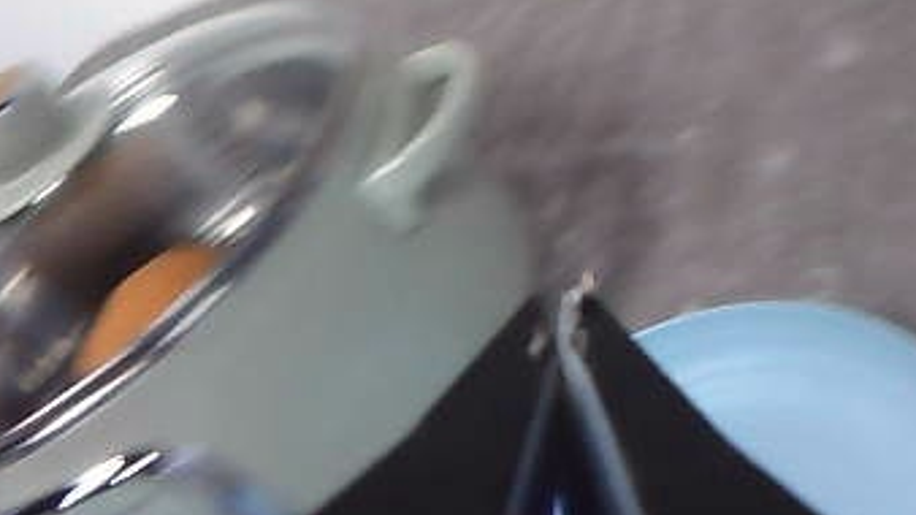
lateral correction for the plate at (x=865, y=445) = right
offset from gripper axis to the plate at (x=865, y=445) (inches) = right 3.5, then down 6.0
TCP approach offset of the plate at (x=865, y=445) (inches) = 7.1
